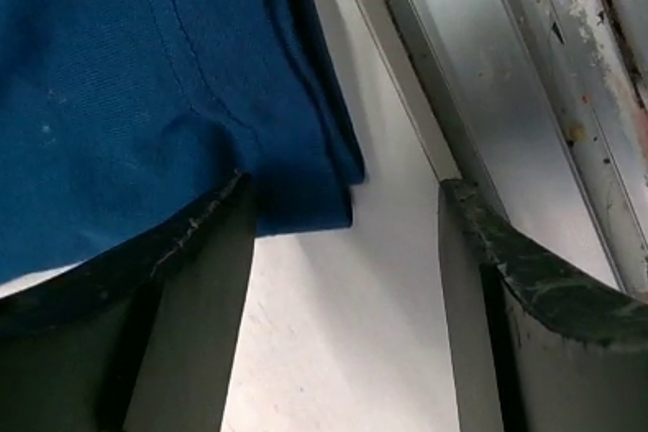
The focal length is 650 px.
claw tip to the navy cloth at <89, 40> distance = 6.9 cm
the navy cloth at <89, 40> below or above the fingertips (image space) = above
